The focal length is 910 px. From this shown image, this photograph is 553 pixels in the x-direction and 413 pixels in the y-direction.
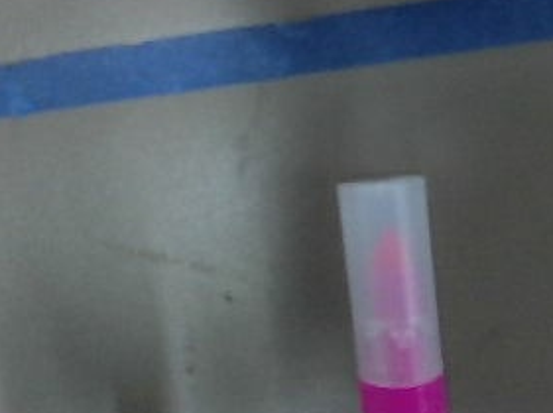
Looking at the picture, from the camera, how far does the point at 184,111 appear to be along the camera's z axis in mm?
168

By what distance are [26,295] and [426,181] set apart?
0.255 feet

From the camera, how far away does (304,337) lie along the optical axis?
0.562 ft

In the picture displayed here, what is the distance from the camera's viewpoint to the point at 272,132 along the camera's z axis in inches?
6.61

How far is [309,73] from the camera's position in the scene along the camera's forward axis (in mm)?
166

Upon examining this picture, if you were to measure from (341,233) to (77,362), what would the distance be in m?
0.056

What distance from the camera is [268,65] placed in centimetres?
16.7

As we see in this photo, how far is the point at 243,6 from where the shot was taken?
0.166m

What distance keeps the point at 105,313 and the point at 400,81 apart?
7.0 cm

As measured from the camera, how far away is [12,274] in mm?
173

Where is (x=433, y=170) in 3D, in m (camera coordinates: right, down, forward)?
(0.029, -0.007, 0.166)

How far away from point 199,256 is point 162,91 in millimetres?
31

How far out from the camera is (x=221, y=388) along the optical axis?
0.173 m

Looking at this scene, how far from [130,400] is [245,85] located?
63mm

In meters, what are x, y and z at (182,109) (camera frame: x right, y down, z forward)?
(-0.017, -0.018, 0.168)

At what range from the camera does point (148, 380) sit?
0.174m

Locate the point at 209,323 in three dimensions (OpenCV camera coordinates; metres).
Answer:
(-0.013, 0.022, 0.172)

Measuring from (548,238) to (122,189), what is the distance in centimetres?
7.9
